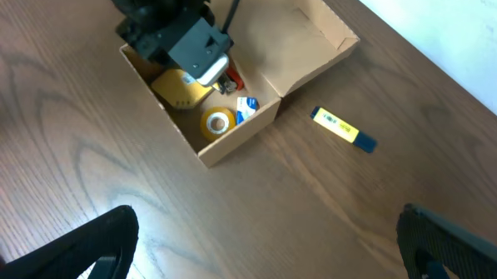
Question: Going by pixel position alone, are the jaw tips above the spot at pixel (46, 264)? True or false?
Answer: True.

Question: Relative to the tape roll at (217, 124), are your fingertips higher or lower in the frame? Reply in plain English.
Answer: In the frame, the fingertips appear lower than the tape roll at (217, 124).

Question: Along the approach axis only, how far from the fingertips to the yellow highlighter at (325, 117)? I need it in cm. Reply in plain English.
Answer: Only counting the approach direction, the yellow highlighter at (325, 117) is forward of the fingertip plane by 34.6 cm.

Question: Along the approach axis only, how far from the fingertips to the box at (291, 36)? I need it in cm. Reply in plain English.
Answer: Only counting the approach direction, the box at (291, 36) is forward of the fingertip plane by 35.4 cm.

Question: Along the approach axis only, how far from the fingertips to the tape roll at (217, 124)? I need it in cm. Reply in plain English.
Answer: Only counting the approach direction, the tape roll at (217, 124) is forward of the fingertip plane by 32.8 cm.

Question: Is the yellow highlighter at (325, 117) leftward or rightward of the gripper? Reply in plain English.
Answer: To bring the tool in line with the yellow highlighter at (325, 117), nudge it right.

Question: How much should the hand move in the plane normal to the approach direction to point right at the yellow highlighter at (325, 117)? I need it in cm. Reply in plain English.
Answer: The sideways and vertical offset from the gripper's axis to the yellow highlighter at (325, 117) is 10.0 cm to the right and 10.1 cm down.

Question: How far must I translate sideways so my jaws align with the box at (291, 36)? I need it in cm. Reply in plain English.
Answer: I need to move sideways to line up with the box at (291, 36), and the move is 3.9 cm to the right.

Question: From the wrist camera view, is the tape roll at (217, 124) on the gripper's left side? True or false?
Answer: True

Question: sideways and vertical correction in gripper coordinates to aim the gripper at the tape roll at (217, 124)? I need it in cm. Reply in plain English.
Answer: The alignment correction needed for the tape roll at (217, 124) in the gripper frame is 7.7 cm to the left and 10.6 cm down.

